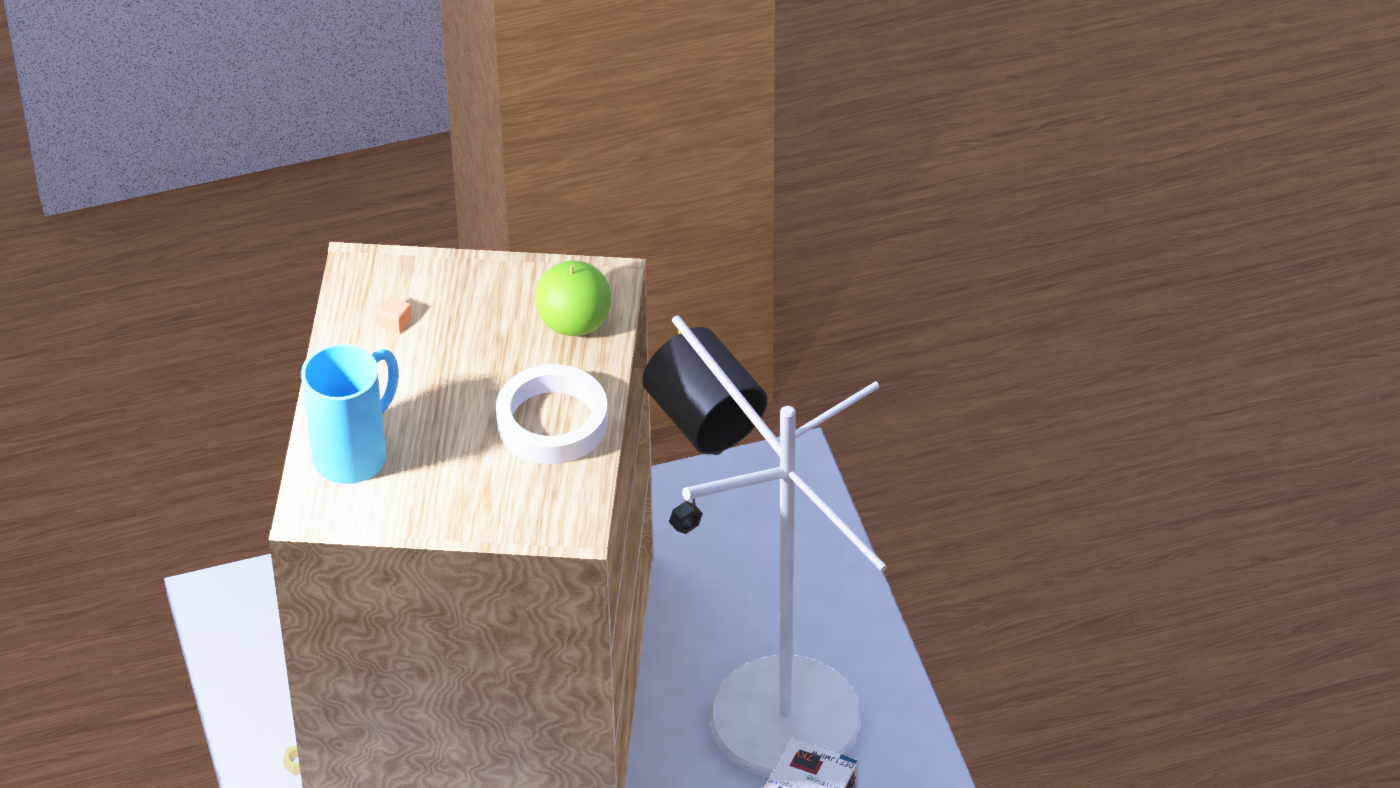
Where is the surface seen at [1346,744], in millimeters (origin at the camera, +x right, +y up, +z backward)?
(800, -434, -5060)

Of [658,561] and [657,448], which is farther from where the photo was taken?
[657,448]

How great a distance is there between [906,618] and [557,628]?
5.069ft

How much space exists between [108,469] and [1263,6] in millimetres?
1831

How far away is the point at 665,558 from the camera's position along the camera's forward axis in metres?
4.198

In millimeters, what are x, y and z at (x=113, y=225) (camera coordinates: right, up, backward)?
(-816, 235, -5693)

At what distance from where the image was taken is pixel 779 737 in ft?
13.200

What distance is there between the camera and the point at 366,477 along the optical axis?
3.697 meters

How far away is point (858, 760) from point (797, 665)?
0.225 m

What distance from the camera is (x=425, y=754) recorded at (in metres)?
3.867

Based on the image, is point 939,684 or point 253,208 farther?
point 253,208

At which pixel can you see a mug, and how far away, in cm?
(347, 410), 362.5 cm

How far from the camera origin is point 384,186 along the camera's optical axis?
5739 millimetres

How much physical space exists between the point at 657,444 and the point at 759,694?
54.01 inches

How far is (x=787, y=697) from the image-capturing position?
4.017 metres

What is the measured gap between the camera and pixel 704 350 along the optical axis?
3.822 metres

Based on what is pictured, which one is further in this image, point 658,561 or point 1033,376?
point 1033,376

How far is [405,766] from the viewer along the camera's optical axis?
3.884 m
